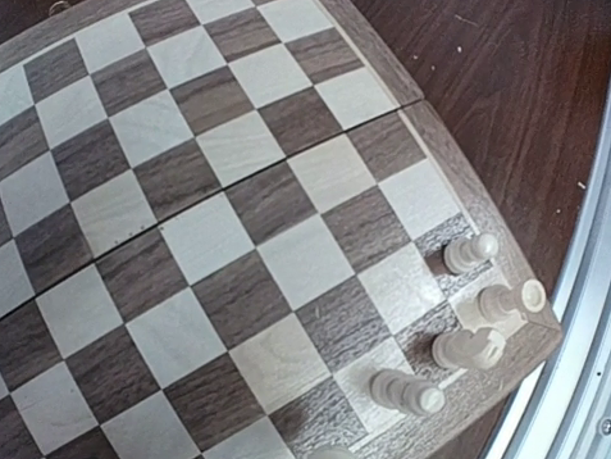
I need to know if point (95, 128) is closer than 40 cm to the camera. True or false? true
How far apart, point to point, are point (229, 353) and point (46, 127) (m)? ~0.134 m
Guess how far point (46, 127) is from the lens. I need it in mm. ~175 mm
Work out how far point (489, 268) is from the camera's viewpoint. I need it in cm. ~18.9 cm
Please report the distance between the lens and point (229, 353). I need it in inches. ~6.3 in
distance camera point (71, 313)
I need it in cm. ~15.5 cm
